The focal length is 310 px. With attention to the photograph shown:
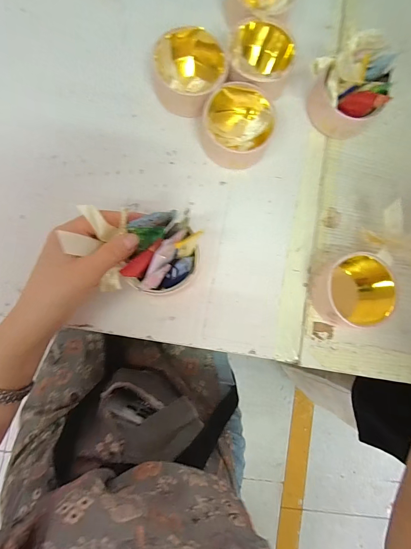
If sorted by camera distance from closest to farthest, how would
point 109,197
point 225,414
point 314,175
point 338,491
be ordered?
point 109,197
point 314,175
point 225,414
point 338,491

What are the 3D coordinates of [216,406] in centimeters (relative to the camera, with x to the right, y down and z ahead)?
(1.7, 20.9, 48.8)

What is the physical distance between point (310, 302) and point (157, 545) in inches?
10.67

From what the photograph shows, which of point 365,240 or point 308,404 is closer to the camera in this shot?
point 365,240

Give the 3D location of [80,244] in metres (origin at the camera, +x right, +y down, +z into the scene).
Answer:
(-0.109, -0.026, 0.270)

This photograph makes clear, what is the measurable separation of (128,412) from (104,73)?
0.433m

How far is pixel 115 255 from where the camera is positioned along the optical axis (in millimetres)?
279

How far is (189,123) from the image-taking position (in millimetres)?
376

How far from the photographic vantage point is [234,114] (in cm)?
38.4

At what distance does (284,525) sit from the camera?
1023 mm

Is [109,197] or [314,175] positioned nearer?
[109,197]

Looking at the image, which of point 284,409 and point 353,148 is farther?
point 284,409

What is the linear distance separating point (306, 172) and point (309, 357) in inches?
8.99

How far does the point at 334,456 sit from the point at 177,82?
122.8 cm

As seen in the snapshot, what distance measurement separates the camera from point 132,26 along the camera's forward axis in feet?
1.257

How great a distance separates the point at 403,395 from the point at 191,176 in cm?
49.0

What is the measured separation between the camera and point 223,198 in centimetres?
37.2

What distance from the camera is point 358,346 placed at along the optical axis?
37.1 centimetres

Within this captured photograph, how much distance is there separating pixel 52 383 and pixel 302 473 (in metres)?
0.963

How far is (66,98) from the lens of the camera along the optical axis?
36.5cm

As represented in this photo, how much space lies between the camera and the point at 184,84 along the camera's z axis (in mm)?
371

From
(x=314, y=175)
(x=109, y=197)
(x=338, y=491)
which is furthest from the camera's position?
(x=338, y=491)

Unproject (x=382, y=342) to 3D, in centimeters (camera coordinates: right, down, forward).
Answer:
(21.6, 8.2, 37.5)
